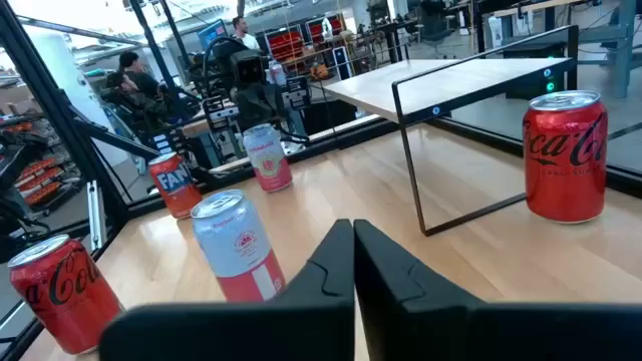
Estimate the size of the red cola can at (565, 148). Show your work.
Physical size ≈ 12.7 cm
Edge pixels: (565, 91), (565, 222)
Size in pixels = 222 − 91 = 131 px
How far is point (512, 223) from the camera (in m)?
0.354
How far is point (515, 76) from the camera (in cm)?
33.0
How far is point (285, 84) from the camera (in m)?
0.559
